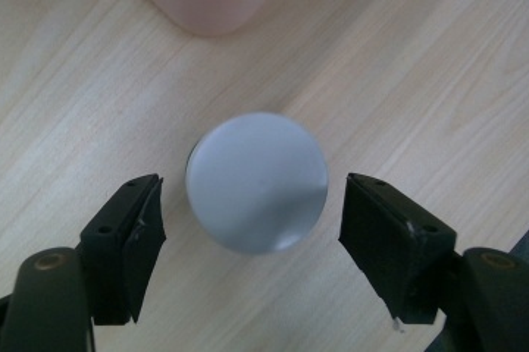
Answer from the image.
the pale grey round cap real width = 4.8 cm.
